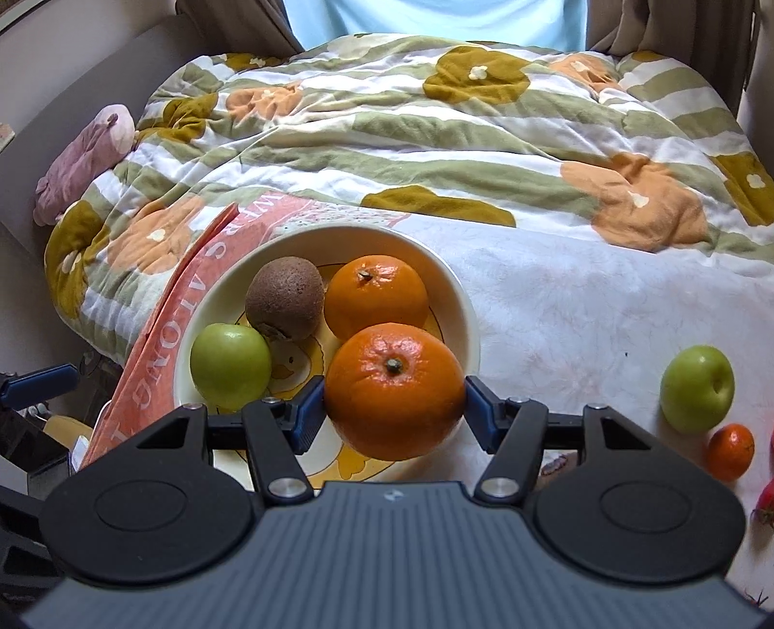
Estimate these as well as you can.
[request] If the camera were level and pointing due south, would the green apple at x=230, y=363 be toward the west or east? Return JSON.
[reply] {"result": "east"}
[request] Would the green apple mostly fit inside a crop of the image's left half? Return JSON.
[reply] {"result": "yes"}
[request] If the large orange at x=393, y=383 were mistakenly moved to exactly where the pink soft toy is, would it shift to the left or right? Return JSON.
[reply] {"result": "left"}
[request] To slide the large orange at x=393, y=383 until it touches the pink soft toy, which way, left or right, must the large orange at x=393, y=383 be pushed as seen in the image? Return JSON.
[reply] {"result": "left"}
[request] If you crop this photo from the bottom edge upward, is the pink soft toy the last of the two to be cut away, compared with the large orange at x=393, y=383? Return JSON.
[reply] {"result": "yes"}
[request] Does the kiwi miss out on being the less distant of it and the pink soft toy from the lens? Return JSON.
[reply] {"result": "no"}
